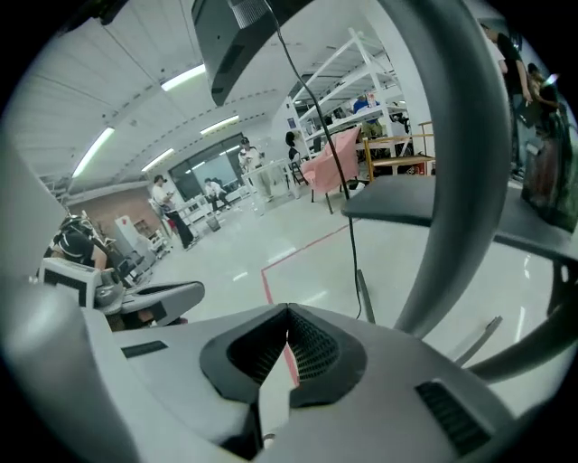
Which is nearer to the camera, would you say: point (297, 165) or point (218, 238)?
=> It looks like point (218, 238) is nearer.
I need the actual distance from point (297, 165) to point (350, 210), not the on-screen one.
=> Roughly 3.23 m.
How far does the camera sit from point (166, 261)?
=> Close to 2.42 m.
which of point (193, 267) and point (264, 204) does the camera see from farther away
=> Looks like point (264, 204).
So how much further back is point (239, 236) than point (350, 210), then?
=> Point (239, 236) is 1.80 m farther back.
